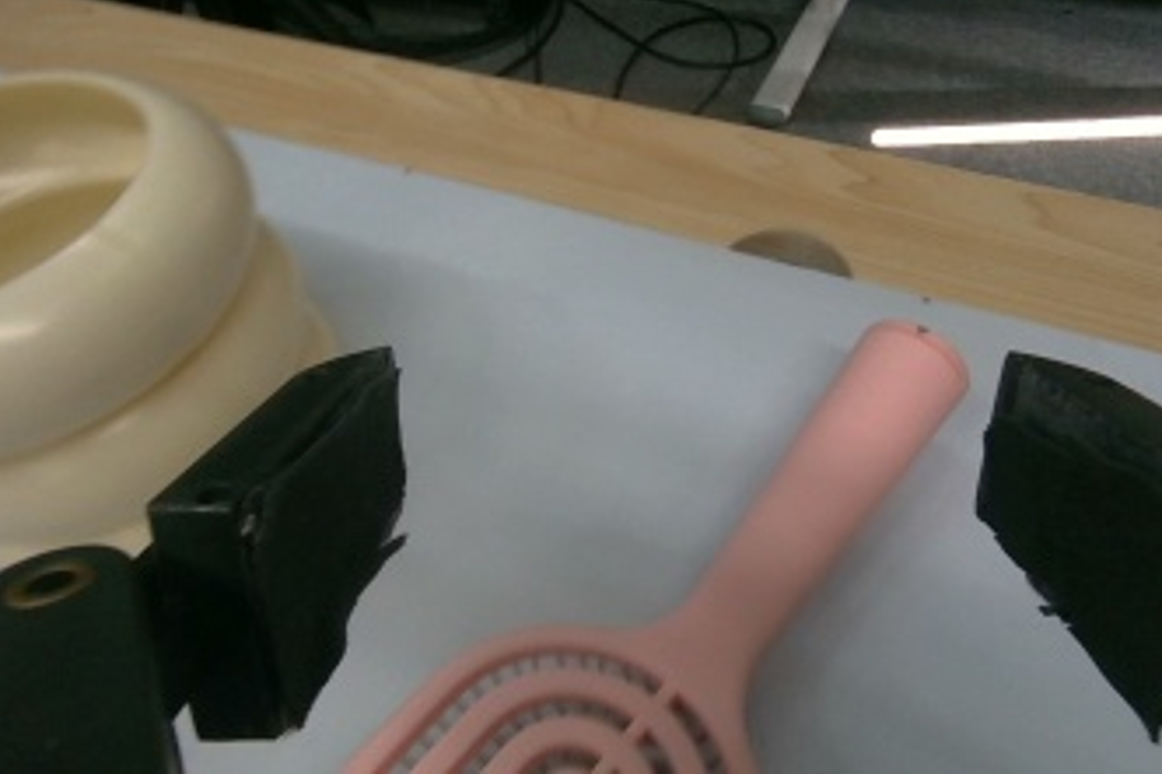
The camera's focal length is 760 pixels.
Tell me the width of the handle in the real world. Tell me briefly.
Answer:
Close to 2.2 cm.
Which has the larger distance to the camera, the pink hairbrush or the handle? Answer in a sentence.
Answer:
The farther one is the handle.
